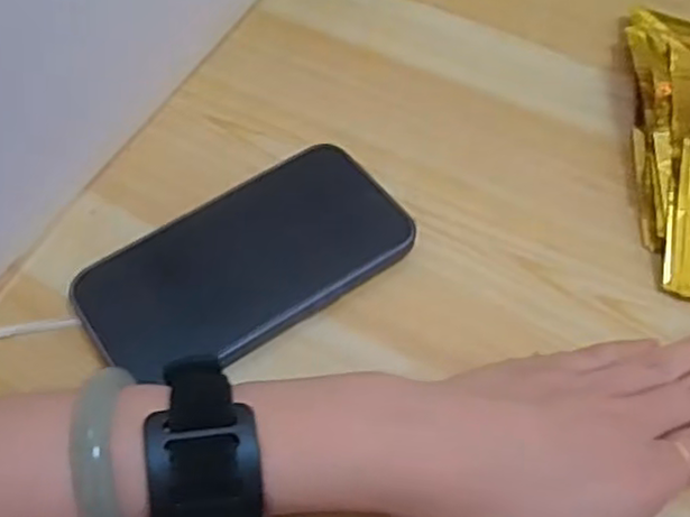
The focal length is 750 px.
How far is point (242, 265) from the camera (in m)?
0.330
